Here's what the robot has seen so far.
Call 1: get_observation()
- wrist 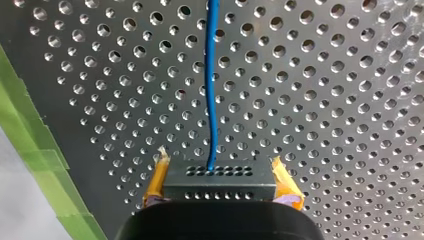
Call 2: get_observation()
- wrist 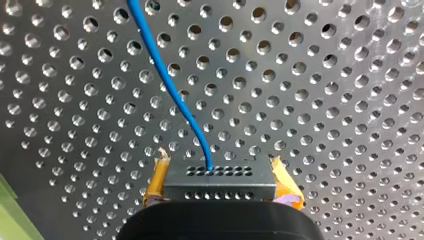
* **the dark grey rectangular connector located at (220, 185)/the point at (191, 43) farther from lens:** The point at (191, 43).
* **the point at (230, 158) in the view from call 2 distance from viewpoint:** 24.5 cm.
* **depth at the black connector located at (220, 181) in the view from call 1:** 11.1 cm.
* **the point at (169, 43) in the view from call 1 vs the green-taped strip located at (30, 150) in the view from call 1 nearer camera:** The point at (169, 43) in the view from call 1.
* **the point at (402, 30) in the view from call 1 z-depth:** 20.6 cm.
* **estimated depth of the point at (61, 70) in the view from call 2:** 20.1 cm.
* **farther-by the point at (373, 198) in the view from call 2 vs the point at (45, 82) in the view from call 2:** 6.3 cm.
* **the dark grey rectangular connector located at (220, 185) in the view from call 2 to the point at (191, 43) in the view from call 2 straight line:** 11.2 cm.
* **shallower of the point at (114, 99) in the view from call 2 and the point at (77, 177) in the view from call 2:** The point at (114, 99) in the view from call 2.
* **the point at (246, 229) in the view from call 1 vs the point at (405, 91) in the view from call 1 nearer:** The point at (246, 229) in the view from call 1.
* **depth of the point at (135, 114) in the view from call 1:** 25.6 cm.
